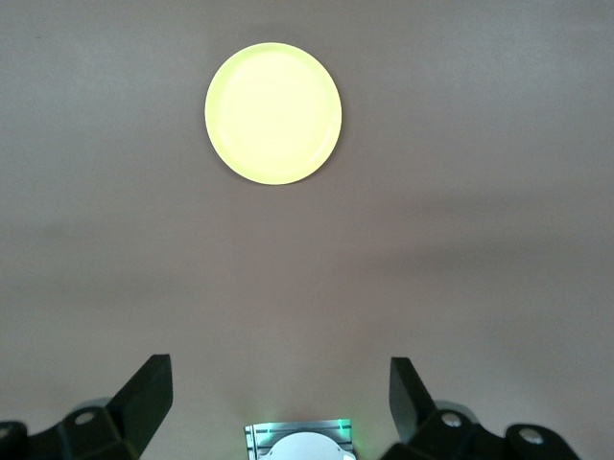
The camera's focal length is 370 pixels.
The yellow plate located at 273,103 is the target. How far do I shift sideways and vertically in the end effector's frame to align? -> left: 3.5 cm / up: 19.5 cm
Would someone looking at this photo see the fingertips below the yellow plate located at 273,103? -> yes
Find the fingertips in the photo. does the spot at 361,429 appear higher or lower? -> lower
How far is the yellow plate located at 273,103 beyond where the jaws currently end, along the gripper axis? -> 37.2 cm
